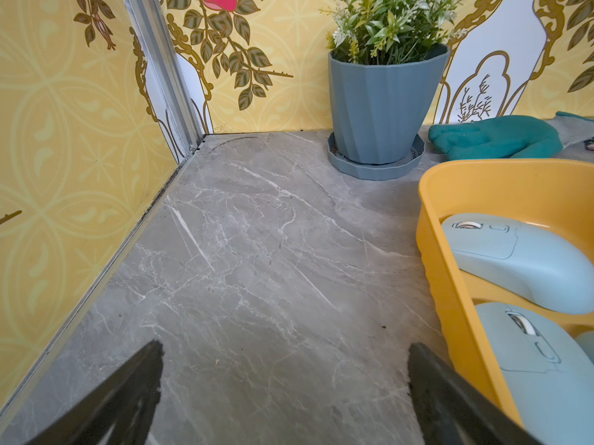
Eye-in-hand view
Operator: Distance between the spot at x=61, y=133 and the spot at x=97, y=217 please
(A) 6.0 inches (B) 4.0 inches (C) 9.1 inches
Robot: (B) 4.0 inches
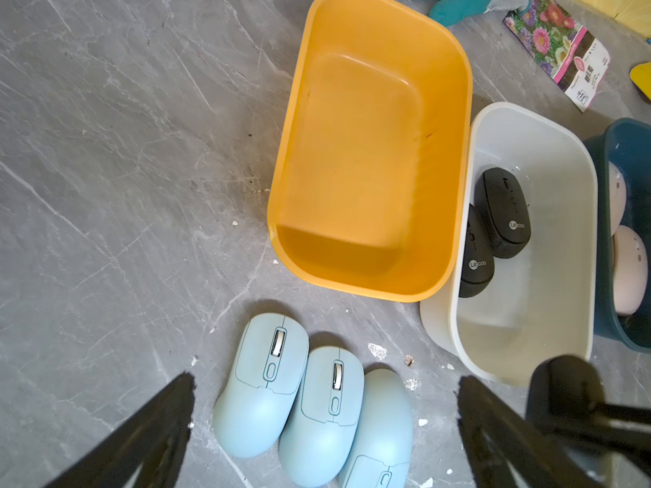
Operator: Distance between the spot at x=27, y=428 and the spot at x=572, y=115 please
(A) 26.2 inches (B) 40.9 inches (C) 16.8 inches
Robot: (A) 26.2 inches
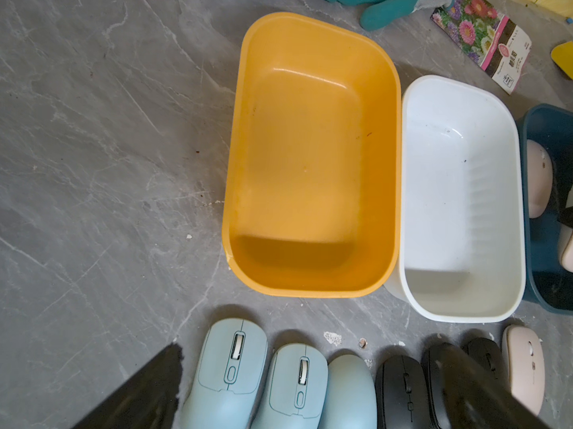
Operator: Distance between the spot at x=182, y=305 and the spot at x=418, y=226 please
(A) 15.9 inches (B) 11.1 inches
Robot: (B) 11.1 inches
